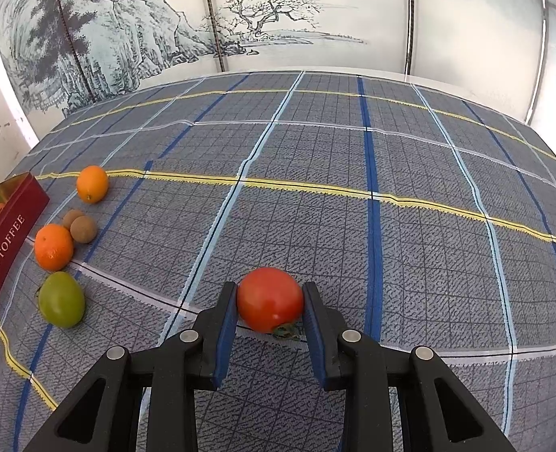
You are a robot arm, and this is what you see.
The z-distance from the camera to the point at (155, 125) is 304mm.
The camera sees the point at (338, 303) at a depth of 125mm.
The point at (446, 82) and the point at (120, 294) differ in depth, and the closer of them is the point at (120, 294).
Measured from the camera, the point at (171, 117) is 313mm away.
The camera sees the point at (427, 275) at a depth of 128mm.
The scene depth at the point at (298, 221) is 164mm.
The distance from the point at (171, 117) to the point at (155, 125) is 27mm.
